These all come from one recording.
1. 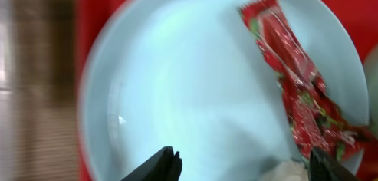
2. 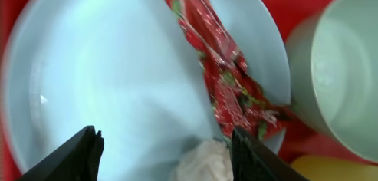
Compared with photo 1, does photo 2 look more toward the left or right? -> right
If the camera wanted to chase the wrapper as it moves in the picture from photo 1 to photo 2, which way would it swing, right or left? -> left
